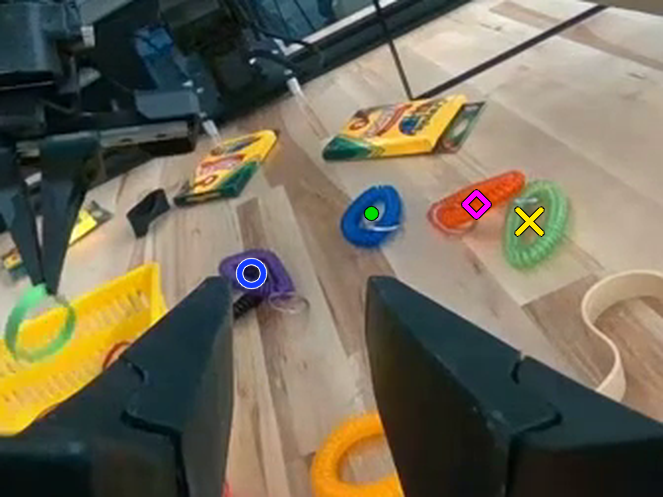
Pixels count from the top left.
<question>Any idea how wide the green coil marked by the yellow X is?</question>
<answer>About 3.2 cm</answer>
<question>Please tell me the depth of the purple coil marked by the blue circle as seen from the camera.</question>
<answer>About 42.2 cm</answer>
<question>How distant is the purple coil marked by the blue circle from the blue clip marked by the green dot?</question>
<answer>About 9.1 cm</answer>
